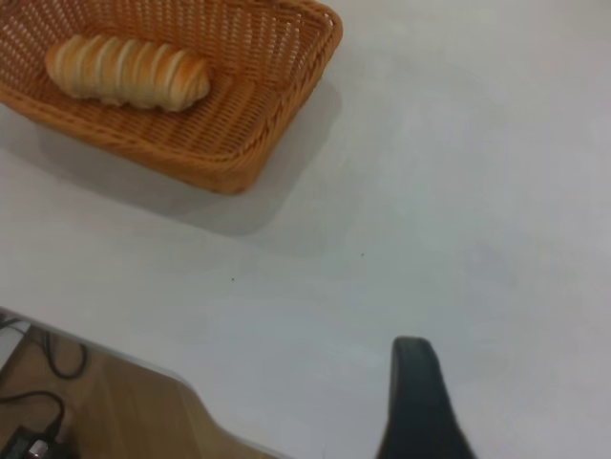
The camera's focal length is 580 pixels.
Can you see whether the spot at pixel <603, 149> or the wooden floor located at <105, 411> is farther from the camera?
wooden floor located at <105, 411>
